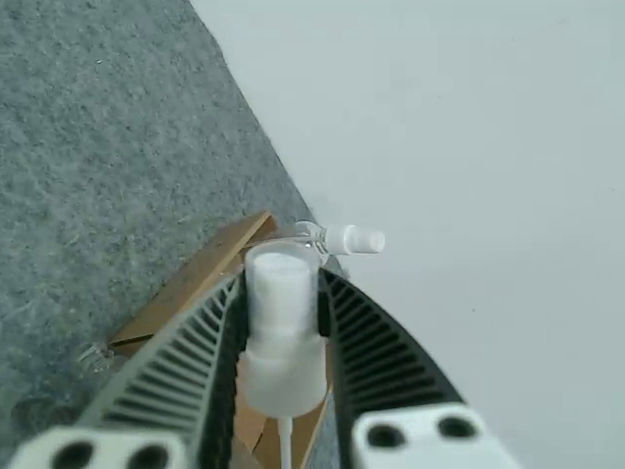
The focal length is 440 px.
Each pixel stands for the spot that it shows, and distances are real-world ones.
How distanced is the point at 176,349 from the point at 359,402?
4.1 centimetres

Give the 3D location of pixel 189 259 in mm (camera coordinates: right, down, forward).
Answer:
(-96, 19, 346)

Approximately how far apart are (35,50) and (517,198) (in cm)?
47.6

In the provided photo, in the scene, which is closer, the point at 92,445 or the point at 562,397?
the point at 92,445

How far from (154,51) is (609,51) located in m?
0.42

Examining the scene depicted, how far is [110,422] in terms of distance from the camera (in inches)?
3.09

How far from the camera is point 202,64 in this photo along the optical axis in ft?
1.38

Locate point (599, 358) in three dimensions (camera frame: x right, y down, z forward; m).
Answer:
(0.364, 0.157, 0.562)

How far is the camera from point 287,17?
19.45 inches

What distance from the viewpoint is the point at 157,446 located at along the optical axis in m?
0.07

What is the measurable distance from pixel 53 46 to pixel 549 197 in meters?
0.49

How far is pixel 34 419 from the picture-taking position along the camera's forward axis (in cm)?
22.6

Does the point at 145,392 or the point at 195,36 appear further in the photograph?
the point at 195,36

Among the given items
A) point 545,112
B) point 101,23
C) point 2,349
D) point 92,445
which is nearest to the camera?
point 92,445

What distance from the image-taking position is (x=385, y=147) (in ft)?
1.78

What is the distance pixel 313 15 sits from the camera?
48.6 centimetres

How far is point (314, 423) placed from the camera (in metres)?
0.37

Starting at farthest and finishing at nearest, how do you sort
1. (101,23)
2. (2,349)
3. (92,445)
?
1. (101,23)
2. (2,349)
3. (92,445)

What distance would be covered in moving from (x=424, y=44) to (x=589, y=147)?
20.2 centimetres

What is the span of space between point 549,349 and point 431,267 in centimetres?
18.3

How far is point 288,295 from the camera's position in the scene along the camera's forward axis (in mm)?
123

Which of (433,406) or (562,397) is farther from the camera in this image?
(562,397)

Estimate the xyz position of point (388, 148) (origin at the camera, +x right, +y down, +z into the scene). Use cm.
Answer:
(9.3, -10.4, 54.1)
